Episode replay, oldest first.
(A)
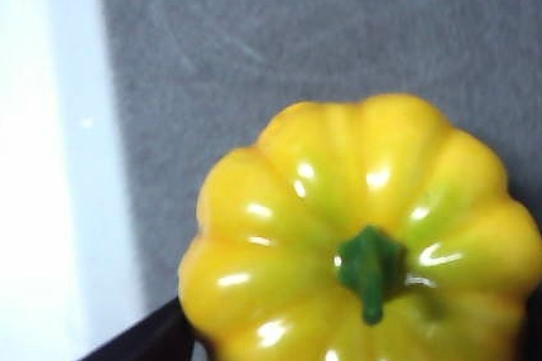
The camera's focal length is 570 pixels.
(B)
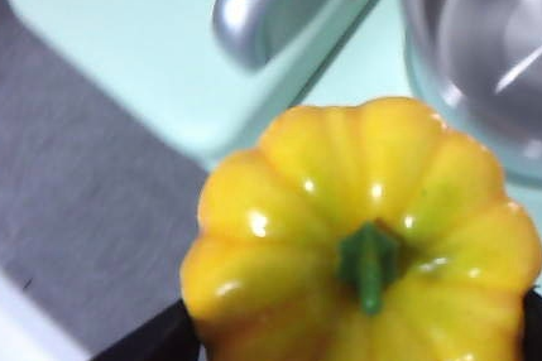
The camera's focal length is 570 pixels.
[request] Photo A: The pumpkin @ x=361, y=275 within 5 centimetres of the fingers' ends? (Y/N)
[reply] Y
